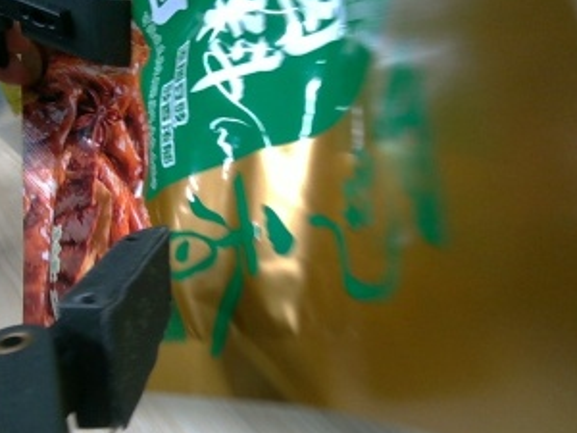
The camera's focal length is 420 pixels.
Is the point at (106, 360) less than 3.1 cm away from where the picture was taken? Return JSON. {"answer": false}
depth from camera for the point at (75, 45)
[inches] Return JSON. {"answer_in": 5.4}
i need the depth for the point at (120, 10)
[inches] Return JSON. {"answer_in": 5.2}
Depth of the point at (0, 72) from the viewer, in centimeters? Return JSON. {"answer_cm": 16.1}
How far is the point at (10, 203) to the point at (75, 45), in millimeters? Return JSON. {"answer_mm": 232}
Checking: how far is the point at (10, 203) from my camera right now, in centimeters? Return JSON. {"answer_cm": 31.2}
